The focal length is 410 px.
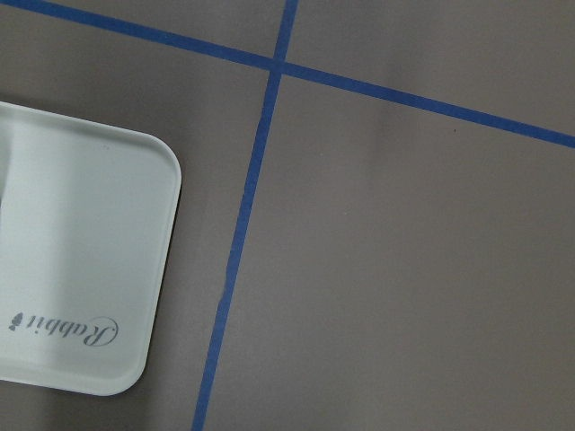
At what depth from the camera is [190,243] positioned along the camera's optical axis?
0.353 m

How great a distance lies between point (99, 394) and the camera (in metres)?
0.353

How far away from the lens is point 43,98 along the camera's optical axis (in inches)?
13.02

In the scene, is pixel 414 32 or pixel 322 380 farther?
pixel 322 380

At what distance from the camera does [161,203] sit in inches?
13.58

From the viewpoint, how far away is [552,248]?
0.385m

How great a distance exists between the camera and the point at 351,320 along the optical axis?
14.79 inches

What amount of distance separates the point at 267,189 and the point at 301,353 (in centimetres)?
15.2

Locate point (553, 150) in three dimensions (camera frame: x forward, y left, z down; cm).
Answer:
(37.4, -24.1, -5.8)

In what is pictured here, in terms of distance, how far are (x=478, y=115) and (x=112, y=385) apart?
0.395 metres

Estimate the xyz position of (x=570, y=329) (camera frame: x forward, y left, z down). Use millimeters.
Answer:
(397, -273, 112)

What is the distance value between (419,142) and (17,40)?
338 mm

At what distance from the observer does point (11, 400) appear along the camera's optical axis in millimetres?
355

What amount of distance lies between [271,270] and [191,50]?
195 mm

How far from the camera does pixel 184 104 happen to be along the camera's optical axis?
1.119 ft

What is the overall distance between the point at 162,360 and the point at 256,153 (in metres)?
0.199

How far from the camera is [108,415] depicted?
0.363m

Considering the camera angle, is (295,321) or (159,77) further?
(295,321)

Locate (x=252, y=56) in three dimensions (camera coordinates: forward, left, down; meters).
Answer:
(0.342, 0.029, -0.130)

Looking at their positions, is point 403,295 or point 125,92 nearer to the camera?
point 125,92

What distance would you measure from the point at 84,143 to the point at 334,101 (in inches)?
8.18
